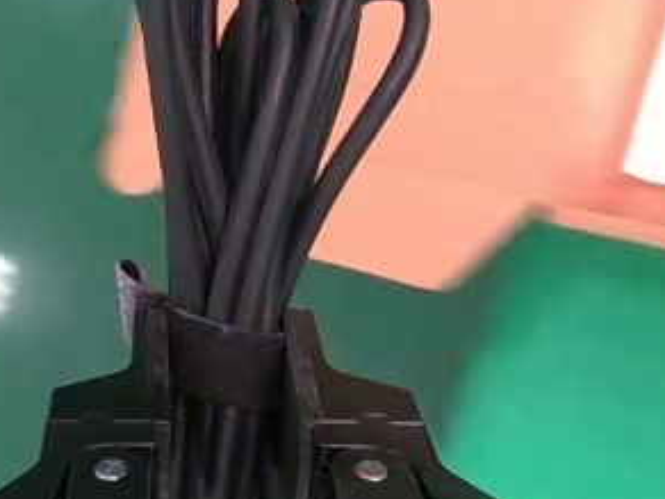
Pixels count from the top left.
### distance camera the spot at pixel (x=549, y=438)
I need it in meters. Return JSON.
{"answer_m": 0.426}

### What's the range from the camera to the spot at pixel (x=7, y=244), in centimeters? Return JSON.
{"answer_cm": 61.0}

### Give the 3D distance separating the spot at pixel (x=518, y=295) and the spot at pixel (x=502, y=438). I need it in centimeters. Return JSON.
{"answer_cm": 6.2}

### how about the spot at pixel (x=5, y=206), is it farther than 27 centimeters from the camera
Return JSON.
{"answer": true}

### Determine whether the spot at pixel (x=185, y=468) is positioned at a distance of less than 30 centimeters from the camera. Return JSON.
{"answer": true}

